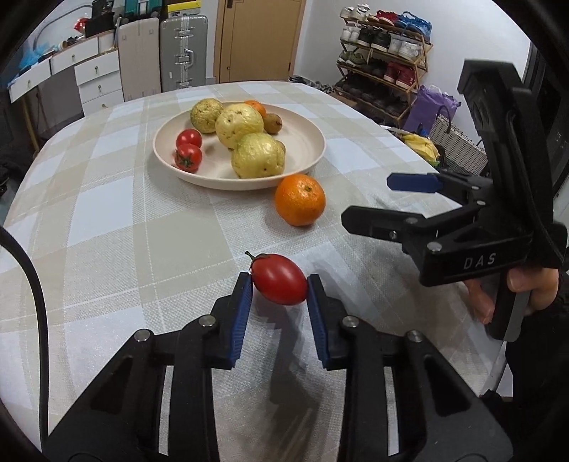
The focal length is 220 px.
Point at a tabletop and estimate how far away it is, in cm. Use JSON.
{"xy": [107, 249], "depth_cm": 16.3}
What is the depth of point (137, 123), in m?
0.331
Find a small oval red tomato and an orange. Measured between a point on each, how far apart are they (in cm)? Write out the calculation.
Small oval red tomato: pixel (279, 279), depth ≈ 11.3 cm
Orange: pixel (300, 200), depth ≈ 18.7 cm
Difference in the image plane ≈ 5.3 cm
Depth difference = 18.7 - 11.3 = 7.4 cm
Straight-line distance = sqrt(difference in the image plane^2 + depth difference^2) = sqrt(5.3^2 + 7.4^2) = 9.1 cm
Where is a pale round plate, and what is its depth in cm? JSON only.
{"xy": [309, 142], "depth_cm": 30.7}
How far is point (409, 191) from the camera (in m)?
0.189
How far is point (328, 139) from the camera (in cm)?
35.0
